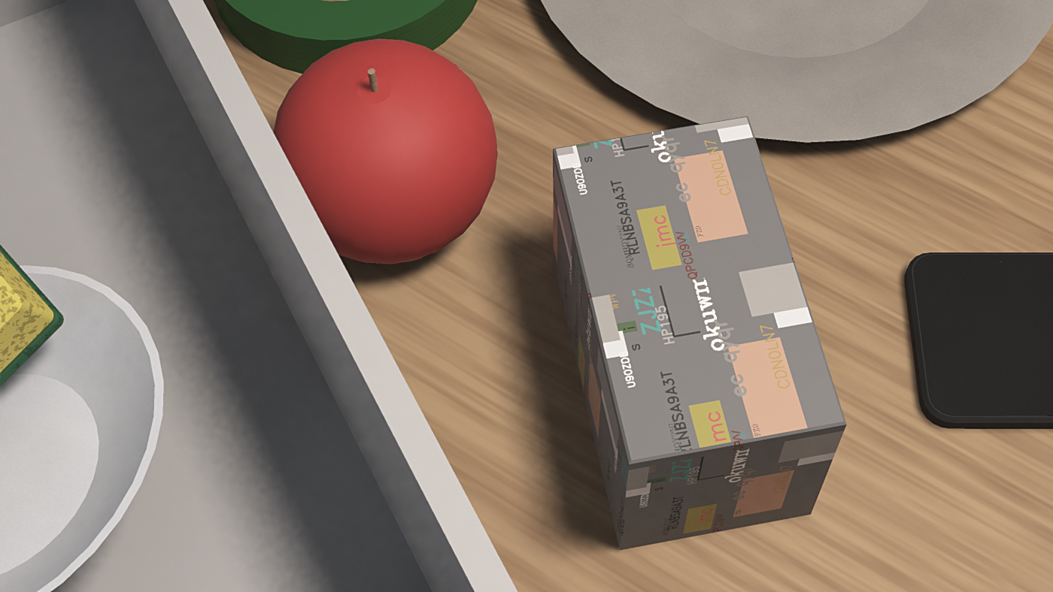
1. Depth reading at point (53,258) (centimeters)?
57.8 centimetres, roughly.
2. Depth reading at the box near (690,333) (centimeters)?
47.6 centimetres, roughly.
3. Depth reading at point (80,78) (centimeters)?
61.9 centimetres, roughly.
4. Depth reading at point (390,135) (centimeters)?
51.9 centimetres, roughly.
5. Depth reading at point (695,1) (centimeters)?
63.2 centimetres, roughly.
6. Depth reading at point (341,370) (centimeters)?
47.5 centimetres, roughly.
